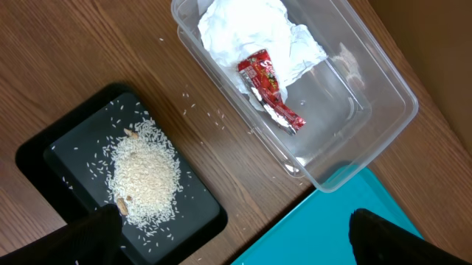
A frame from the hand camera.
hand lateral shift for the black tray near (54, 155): Left 27.8 cm
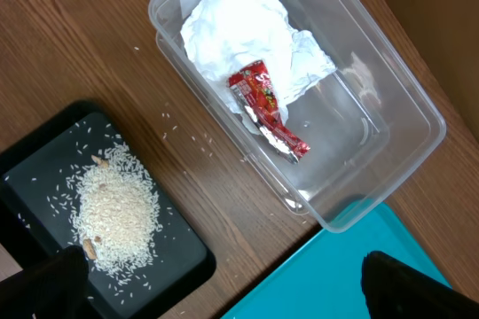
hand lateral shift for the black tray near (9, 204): Left 27.7 cm
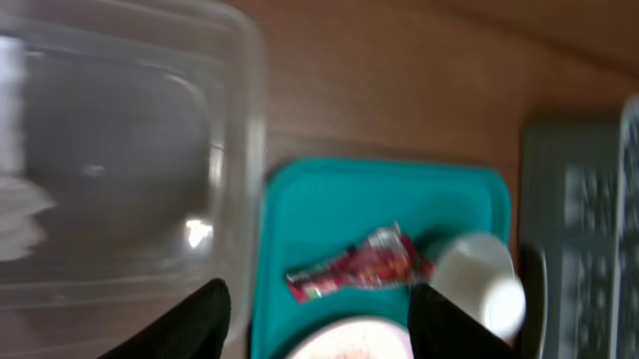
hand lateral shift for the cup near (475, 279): Right 14.4 cm
